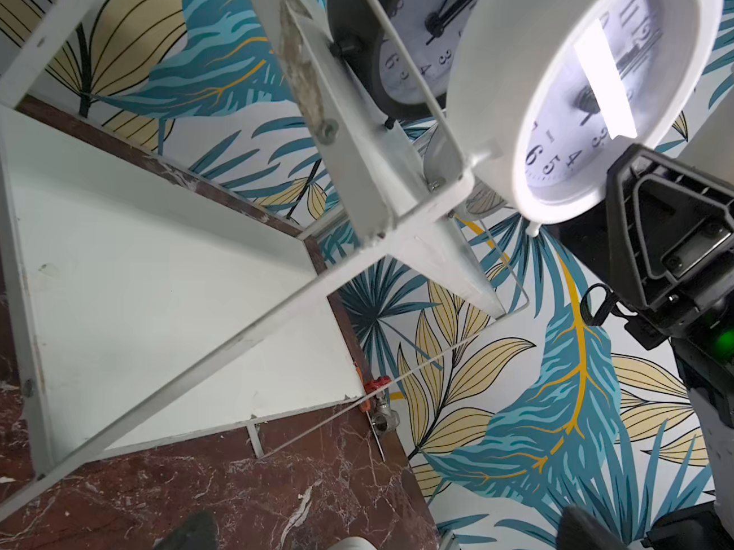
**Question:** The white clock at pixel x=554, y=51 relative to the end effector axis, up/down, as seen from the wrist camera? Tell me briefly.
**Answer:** 4.0 in up relative to the gripper axis.

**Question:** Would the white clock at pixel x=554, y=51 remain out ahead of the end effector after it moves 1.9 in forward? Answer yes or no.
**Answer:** Yes.

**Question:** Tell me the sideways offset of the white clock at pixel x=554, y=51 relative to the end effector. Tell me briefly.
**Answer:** Maybe 1.9 in right.

